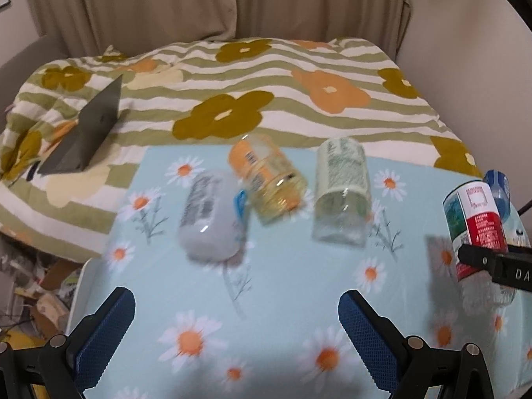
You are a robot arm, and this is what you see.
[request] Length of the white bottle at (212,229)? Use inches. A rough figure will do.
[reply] 4 inches
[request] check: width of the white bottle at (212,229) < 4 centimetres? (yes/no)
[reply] No
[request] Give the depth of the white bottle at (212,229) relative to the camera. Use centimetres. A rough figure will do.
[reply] 21 centimetres
